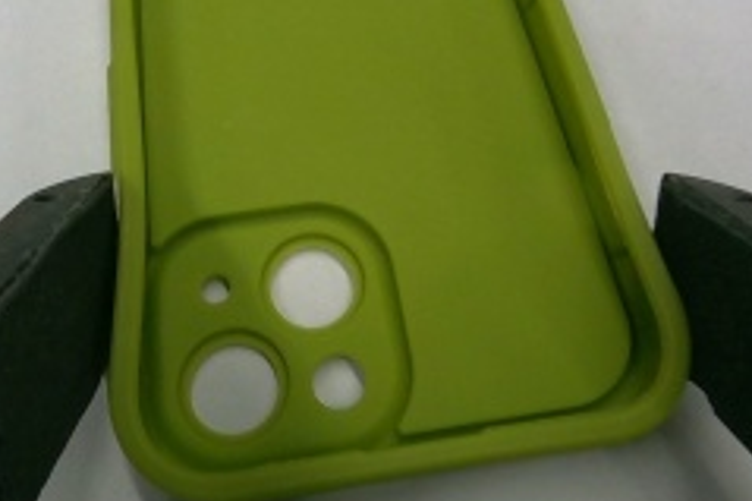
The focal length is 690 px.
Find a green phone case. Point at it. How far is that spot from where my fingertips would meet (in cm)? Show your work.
Where the fingertips would meet: pixel (379, 209), depth ≈ 11.2 cm
Green phone case: pixel (357, 115), depth ≈ 10.1 cm
Forward = object depth − fingertip depth = 10.1 − 11.2 = -1.1 cm
Right of the fingertips ≈ -0.4 cm
Down from the fingertips ≈ -1.5 cm
Straight-line distance = √(forward² + right² + down²) = √((-1.1)² + (-0.4)² + (-1.5)²) = 1.9 cm
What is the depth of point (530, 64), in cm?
10.6
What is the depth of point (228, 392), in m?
0.09
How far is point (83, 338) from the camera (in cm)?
7.8
